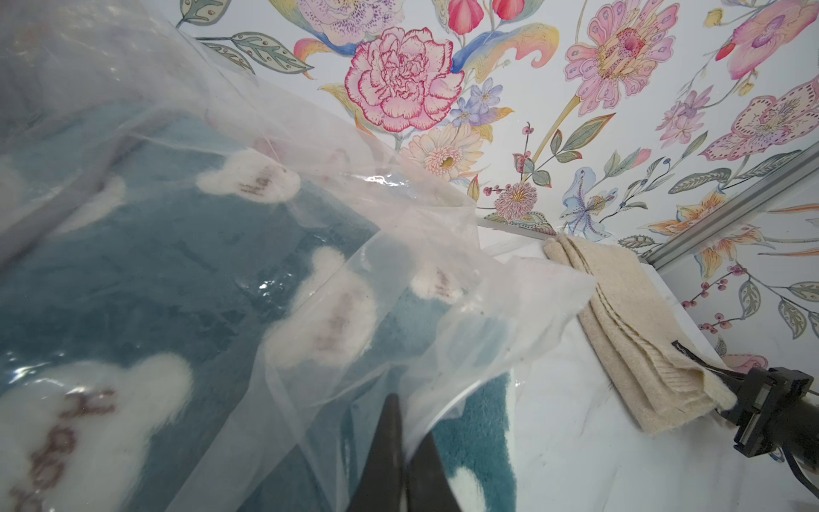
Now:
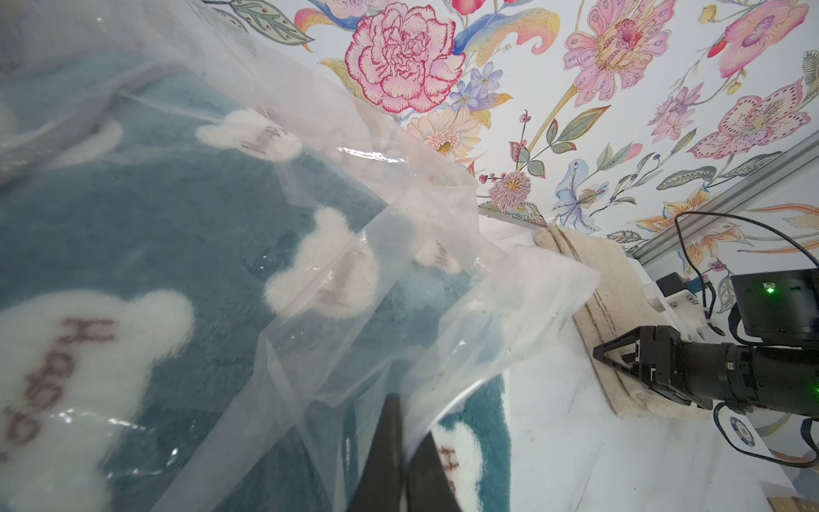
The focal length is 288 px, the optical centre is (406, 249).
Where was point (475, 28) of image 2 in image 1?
[473, 46]
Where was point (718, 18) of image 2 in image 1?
[725, 21]
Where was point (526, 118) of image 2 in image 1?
[529, 130]
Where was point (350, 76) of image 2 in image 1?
[351, 99]
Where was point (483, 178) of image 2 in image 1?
[487, 190]
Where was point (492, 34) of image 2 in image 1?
[491, 51]
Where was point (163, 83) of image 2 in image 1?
[165, 132]
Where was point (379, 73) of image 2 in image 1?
[378, 95]
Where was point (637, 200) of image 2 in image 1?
[648, 204]
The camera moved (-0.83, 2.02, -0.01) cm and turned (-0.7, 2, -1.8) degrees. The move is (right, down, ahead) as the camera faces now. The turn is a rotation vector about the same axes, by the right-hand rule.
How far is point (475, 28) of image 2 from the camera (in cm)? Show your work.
Match in image 1: (473, 46)
Lens distortion: small, but non-square pixels can throw off triangulation
Depth by eye ≈ 37.1 cm
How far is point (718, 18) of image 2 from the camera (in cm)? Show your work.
Match in image 1: (725, 21)
Lens distortion: small, but non-square pixels can throw off triangulation
Depth by eye ≈ 38.8 cm
